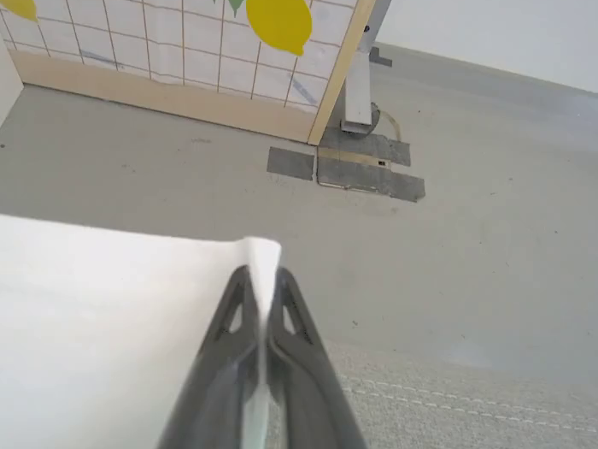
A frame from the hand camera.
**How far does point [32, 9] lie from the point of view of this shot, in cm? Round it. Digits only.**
51

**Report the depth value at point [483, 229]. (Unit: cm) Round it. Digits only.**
68

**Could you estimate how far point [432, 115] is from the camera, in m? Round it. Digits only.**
0.78

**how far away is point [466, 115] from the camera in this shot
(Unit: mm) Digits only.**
803

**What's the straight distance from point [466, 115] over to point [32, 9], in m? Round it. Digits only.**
0.71

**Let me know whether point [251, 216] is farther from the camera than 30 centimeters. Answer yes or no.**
yes

